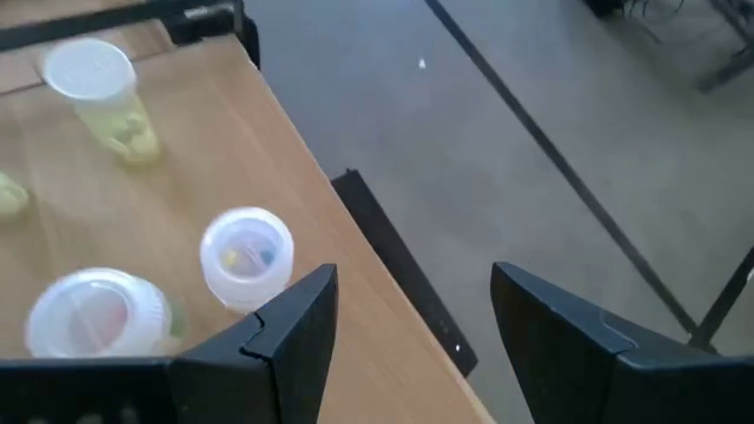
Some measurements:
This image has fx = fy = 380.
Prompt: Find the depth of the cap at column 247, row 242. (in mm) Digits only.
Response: 131

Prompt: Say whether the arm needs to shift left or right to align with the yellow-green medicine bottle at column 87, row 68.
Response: left

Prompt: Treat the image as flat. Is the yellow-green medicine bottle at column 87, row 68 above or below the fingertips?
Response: above

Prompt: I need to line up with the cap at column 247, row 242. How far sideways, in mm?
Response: left: 58

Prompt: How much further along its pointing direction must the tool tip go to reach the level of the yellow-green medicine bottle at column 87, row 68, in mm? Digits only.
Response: 49

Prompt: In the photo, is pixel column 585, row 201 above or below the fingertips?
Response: above

